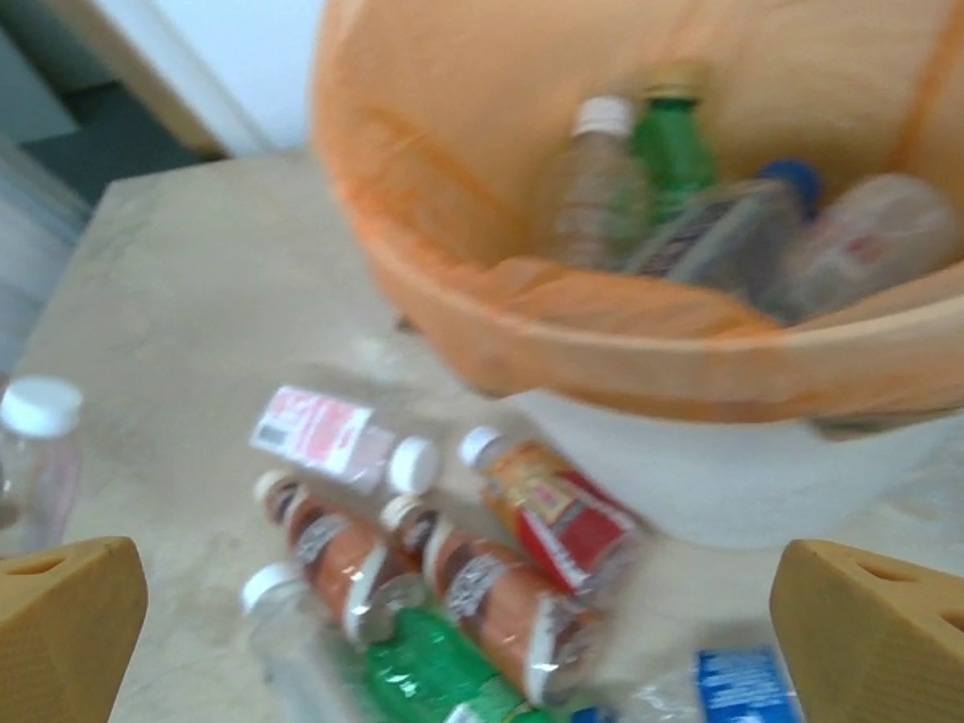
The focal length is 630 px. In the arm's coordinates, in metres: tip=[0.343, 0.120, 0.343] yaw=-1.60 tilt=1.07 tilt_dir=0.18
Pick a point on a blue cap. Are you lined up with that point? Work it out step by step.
Blue cap: at (795, 171)
Where the gripper would land if lowered vertically: (660, 691)
Error right in the image ≈ 0.116 m
Error up in the image ≈ 0.221 m
Image right, in the arm's axes = (cos(yaw), sin(yaw)) = (cos(-1.60), sin(-1.60)) = (-0.029, -1.000)
Image up, in the arm's axes = (-sin(yaw), cos(yaw)) = (1.000, -0.029)
Move = error right × image right + error up × image up = 0.116 × (-0.029, -1.000) + 0.221 × (1.000, -0.029) = (0.218, -0.122) m
New position = tip + move = (0.343, 0.120) + (0.218, -0.122) = (0.561, -0.002) m
Length of the move = √(0.218² + (-0.122)²) = 0.250 m
Lined up (within 0.02 m)? 0.250 ≥ 0.02, so no
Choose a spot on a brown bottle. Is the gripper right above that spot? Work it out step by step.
Brown bottle: at (351, 565)
Where the gripper would land if lowered vertically: (660, 691)
Error right in the image ≈ -0.171 m
Error up in the image ≈ 0.069 m
Image right, in the arm's axes = (cos(yaw), sin(yaw)) = (cos(-1.60), sin(-1.60)) = (-0.029, -1.000)
Image up, in the arm's axes = (-sin(yaw), cos(yaw)) = (1.000, -0.029)
Move = error right × image right + error up × image up = -0.171 × (-0.029, -1.000) + 0.069 × (1.000, -0.029) = (0.074, 0.169) m
New position = tip + move = (0.343, 0.120) + (0.074, 0.169) = (0.417, 0.289) m
Length of the move = √(0.074² + 0.169²) = 0.184 m
Lined up (within 0.02 m)? 0.184 ≥ 0.02, so no
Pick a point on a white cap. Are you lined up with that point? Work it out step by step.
White cap: at (39, 406)
Where the gripper would land if lowered vertically: (660, 691)
Error right in the image ≈ -0.297 m
Error up in the image ≈ 0.132 m
Image right, in the arm's axes = (cos(yaw), sin(yaw)) = (cos(-1.60), sin(-1.60)) = (-0.029, -1.000)
Image up, in the arm's axes = (-sin(yaw), cos(yaw)) = (1.000, -0.029)
Move = error right × image right + error up × image up = -0.297 × (-0.029, -1.000) + 0.132 × (1.000, -0.029) = (0.141, 0.293) m
New position = tip + move = (0.343, 0.120) + (0.141, 0.293) = (0.484, 0.413) m
Length of the move = √(0.141² + 0.293²) = 0.325 m
Lined up (within 0.02 m)? 0.325 ≥ 0.02, so no
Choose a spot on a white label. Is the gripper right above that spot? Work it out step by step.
White label: at (313, 430)
Where the gripper would land if lowered vertically: (660, 691)
Error right in the image ≈ -0.222 m
Error up in the image ≈ 0.175 m
Image right, in the arm's axes = (cos(yaw), sin(yaw)) = (cos(-1.60), sin(-1.60)) = (-0.029, -1.000)
Image up, in the arm's axes = (-sin(yaw), cos(yaw)) = (1.000, -0.029)
Move = error right × image right + error up × image up = -0.222 × (-0.029, -1.000) + 0.175 × (1.000, -0.029) = (0.181, 0.217) m
New position = tip + move = (0.343, 0.120) + (0.181, 0.217) = (0.524, 0.337) m
Length of the move = √(0.181² + 0.217²) = 0.283 m
Lined up (within 0.02 m)? 0.283 ≥ 0.02, so no
